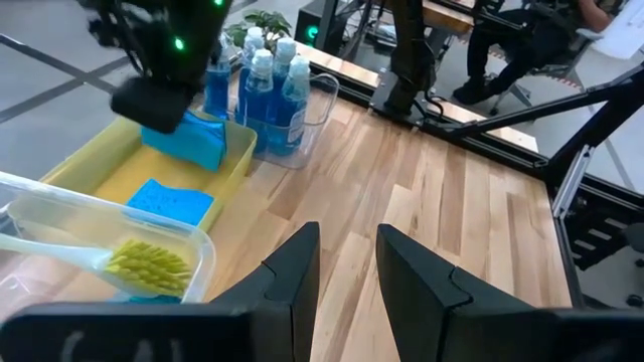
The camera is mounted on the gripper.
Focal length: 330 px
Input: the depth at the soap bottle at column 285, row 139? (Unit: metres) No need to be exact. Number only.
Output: 0.55
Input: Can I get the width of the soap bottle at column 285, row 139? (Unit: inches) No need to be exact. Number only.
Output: 2
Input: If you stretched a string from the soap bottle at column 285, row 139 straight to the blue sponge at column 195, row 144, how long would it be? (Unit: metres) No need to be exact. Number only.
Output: 0.14
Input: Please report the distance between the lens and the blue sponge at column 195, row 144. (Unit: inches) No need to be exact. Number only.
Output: 19
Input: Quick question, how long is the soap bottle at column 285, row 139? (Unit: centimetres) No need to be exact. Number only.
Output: 17
